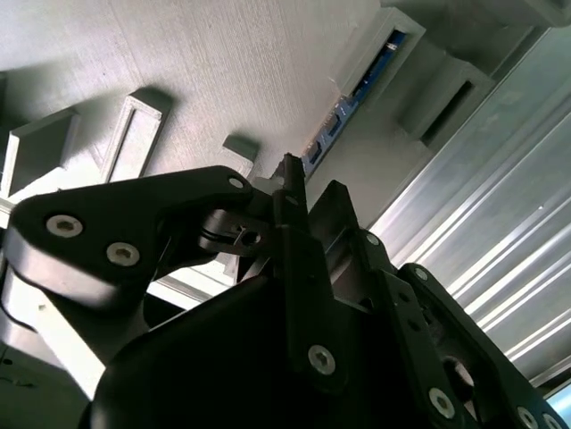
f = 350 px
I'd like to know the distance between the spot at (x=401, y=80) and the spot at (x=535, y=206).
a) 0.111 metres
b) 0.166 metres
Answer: a) 0.111 metres
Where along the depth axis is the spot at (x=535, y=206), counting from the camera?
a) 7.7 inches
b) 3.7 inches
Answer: a) 7.7 inches
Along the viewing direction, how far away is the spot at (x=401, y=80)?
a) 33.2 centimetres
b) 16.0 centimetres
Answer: b) 16.0 centimetres
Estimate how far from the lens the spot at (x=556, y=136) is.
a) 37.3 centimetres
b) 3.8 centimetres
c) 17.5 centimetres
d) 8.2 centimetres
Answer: c) 17.5 centimetres
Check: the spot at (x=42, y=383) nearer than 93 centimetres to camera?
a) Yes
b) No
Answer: b) No
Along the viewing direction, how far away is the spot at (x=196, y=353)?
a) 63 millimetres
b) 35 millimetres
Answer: a) 63 millimetres
